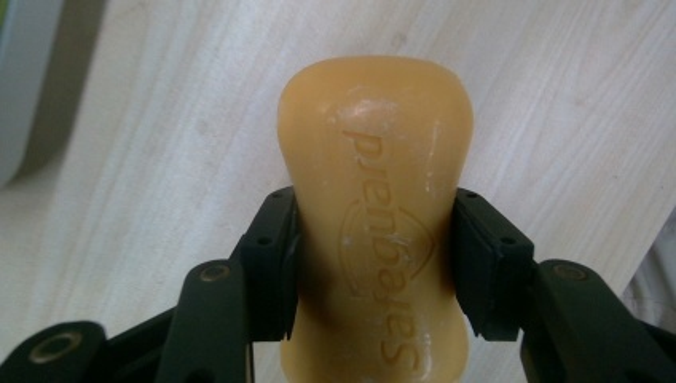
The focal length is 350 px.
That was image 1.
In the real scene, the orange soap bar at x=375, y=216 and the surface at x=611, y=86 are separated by 13.9 cm, point to point.
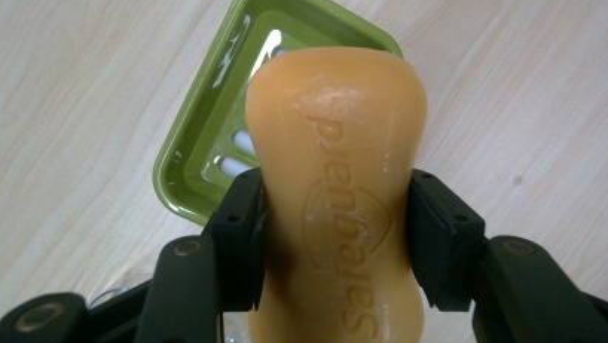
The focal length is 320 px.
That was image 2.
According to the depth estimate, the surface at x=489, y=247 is 6.8 cm from the camera.
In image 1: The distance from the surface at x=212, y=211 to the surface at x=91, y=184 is 4.5 cm.
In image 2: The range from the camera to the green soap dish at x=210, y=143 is 18.0 cm.
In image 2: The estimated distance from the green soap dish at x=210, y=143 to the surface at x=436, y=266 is 14.0 cm.
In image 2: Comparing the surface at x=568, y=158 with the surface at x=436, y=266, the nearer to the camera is the surface at x=436, y=266.
